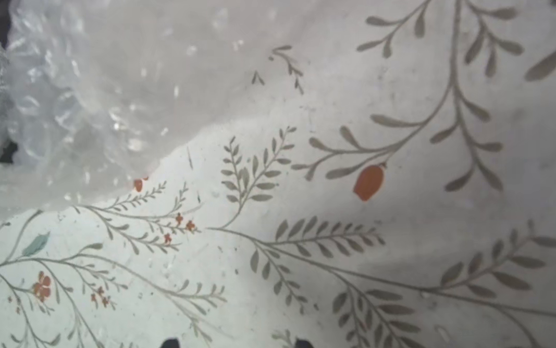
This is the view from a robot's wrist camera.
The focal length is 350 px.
**Question:** What's the z-distance of the point at 244,221 from the camera, in centimeters? Number only.
**Answer:** 13.2

**Question:** Between the point at 437,4 and the point at 22,278, which is nearer the lens?
**Answer:** point at 437,4

**Question:** Less than 40 centimeters between the lens and the point at 66,290? Write 1 for yes and 0 for no.
**Answer:** 1

**Question:** Estimate depth: the point at 529,203. (in centimeters) Number only.
**Answer:** 10.0

**Question:** Under 5 centimeters from the camera, the point at 439,16? Write 1 for yes and 0 for no.
**Answer:** 0

**Question:** Need depth of the point at 312,303 from the camera. (in centimeters) Number only.
**Answer:** 12.1

